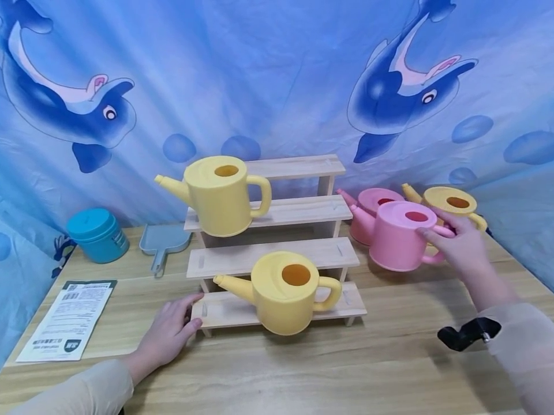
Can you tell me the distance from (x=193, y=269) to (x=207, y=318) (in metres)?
0.10

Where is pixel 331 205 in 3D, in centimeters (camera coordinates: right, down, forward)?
(9.9, -0.4, 50.1)

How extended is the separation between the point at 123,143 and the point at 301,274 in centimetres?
44.5

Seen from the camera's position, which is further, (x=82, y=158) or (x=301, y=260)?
(x=82, y=158)

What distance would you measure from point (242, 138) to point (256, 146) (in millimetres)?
37

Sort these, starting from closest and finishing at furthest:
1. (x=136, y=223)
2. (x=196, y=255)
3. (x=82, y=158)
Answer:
(x=196, y=255) < (x=82, y=158) < (x=136, y=223)

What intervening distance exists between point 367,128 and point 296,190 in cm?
22.6

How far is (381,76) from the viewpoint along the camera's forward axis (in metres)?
0.49

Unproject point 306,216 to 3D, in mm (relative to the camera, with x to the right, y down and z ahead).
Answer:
(52, 17, 482)

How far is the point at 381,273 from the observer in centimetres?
57.5

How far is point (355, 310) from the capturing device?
464 millimetres

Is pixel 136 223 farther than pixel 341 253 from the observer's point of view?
Yes

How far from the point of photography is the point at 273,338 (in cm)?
47.4

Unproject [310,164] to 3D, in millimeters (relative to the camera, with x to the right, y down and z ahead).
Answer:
(63, -89, 508)

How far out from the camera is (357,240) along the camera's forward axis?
0.65m

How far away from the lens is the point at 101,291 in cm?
53.9

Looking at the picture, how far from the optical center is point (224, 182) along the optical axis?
0.39 meters

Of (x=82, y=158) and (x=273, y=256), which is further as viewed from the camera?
(x=82, y=158)

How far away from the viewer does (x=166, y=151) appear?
1.802ft

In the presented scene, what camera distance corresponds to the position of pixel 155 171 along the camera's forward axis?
1.912 ft

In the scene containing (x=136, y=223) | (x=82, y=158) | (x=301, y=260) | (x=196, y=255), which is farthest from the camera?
(x=136, y=223)

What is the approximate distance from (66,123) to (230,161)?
0.34 metres

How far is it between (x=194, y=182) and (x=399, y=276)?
0.46 m
